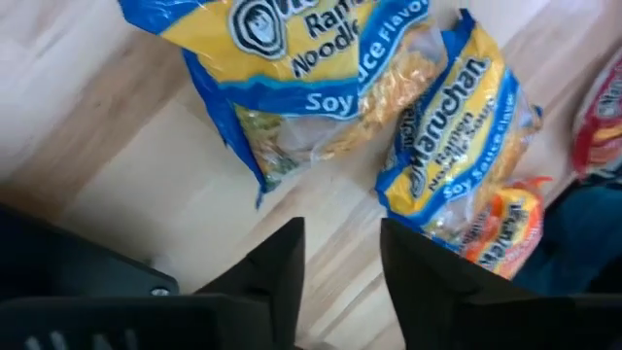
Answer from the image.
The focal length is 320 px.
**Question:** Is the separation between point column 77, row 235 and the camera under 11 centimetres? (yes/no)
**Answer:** no

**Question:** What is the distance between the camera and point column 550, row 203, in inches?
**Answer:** Estimated at 14.9 inches.

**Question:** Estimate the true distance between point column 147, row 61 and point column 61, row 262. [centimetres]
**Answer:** Roughly 9.8 centimetres in a straight line.

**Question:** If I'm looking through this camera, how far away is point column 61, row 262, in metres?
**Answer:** 0.140 metres from the camera.

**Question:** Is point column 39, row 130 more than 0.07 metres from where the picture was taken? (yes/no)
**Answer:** yes

